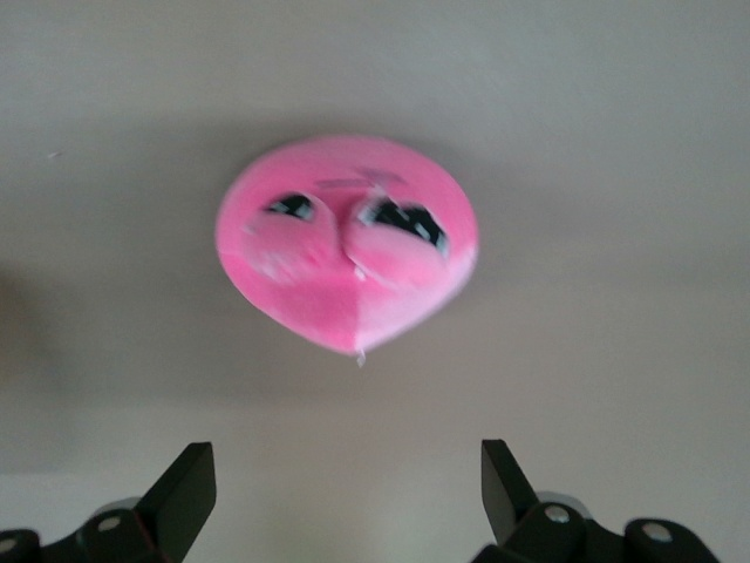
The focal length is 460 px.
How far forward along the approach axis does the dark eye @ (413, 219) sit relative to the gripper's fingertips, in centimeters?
Around 10.0 centimeters forward.
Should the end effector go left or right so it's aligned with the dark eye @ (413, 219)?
Right, I think.
